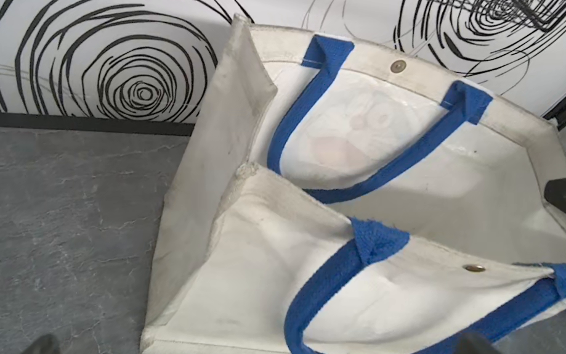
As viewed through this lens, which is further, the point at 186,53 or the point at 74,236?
the point at 186,53

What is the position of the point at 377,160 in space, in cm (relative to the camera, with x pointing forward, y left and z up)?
(41.9, -9.2, 1.8)

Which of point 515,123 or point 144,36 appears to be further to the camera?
point 144,36

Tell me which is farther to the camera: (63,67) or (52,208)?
(63,67)

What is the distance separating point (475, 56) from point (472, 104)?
31.8 cm

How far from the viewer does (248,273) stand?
294 mm

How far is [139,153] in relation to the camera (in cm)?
47.7

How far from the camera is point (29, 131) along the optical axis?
17.05 inches

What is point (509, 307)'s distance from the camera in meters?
0.300

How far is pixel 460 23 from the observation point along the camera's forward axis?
57.6cm

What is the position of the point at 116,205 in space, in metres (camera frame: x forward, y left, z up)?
(0.430, 0.176, -0.027)

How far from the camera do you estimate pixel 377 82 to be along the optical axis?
36.3 centimetres

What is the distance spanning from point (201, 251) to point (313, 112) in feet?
0.514

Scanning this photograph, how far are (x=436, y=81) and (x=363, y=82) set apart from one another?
68 mm

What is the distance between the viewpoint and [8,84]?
17.11 inches

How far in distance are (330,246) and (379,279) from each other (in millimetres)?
42

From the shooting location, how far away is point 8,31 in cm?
39.3

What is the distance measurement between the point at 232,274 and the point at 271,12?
304 millimetres

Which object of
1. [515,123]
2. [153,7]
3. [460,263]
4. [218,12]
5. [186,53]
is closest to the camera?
[460,263]

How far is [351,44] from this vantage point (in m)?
0.329

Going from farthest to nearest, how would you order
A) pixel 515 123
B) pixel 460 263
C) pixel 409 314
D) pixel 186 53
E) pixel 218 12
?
pixel 186 53
pixel 218 12
pixel 515 123
pixel 409 314
pixel 460 263

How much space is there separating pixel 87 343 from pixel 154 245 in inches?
3.95

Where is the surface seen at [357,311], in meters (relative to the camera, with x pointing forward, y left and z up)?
(0.305, -0.050, -0.084)
